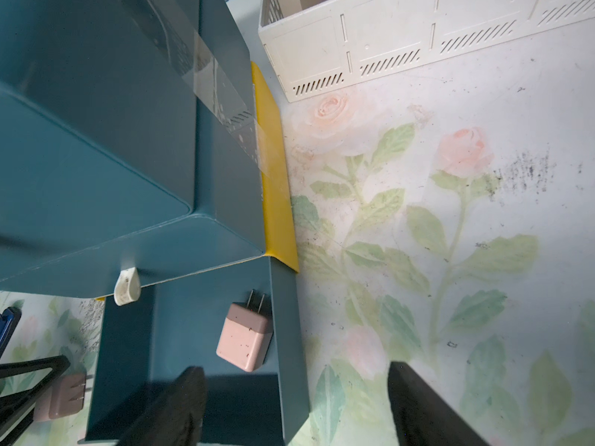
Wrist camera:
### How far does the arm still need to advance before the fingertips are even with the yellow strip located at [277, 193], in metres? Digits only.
0.158

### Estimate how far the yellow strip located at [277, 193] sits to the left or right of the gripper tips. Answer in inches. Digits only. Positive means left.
0.4

